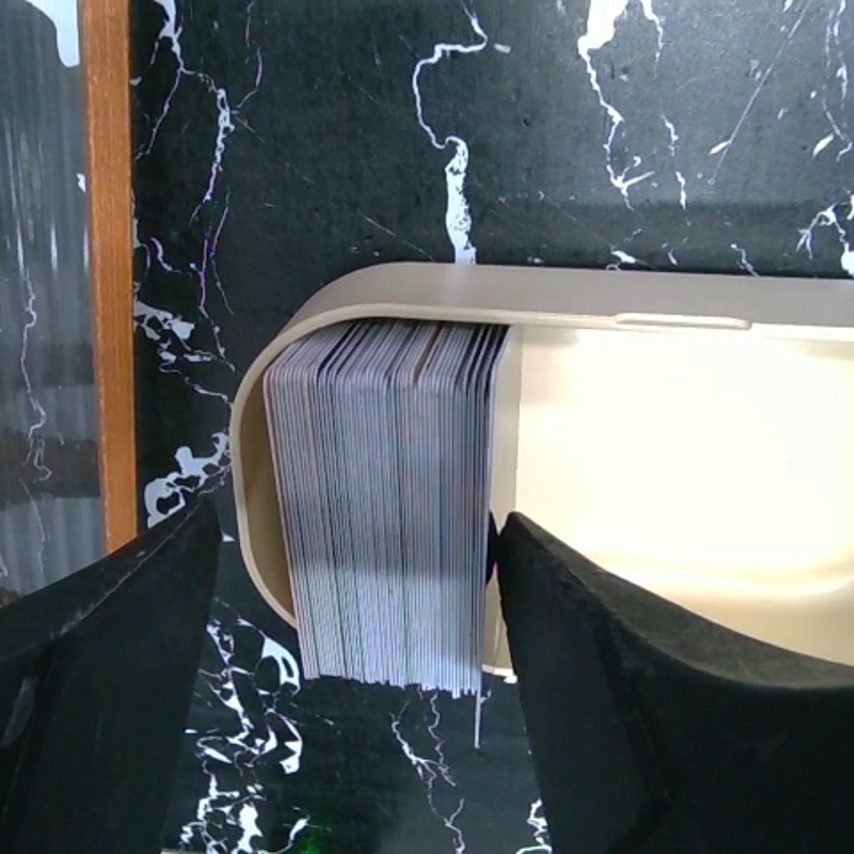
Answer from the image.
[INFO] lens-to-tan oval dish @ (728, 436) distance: 7.2 inches
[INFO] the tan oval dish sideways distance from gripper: Right by 3.9 inches
